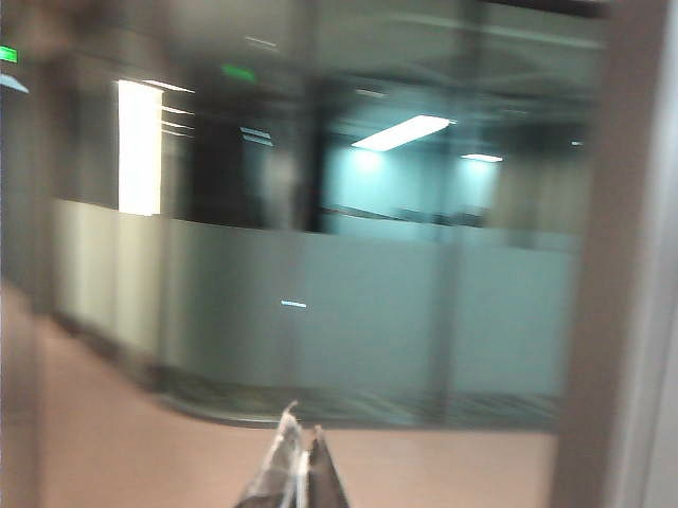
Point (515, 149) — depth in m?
3.00
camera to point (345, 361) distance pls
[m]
2.33
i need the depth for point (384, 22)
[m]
2.62
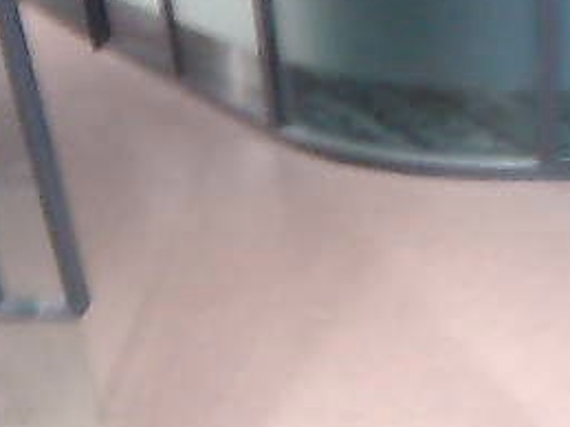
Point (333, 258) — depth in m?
2.31
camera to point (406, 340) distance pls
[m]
1.93
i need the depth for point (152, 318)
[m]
2.12
